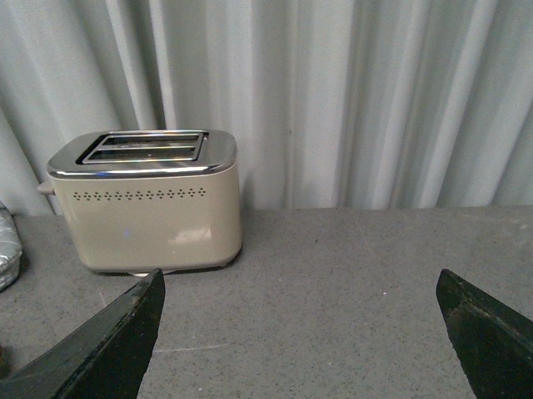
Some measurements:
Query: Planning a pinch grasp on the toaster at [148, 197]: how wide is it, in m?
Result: 0.24
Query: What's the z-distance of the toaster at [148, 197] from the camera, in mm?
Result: 432
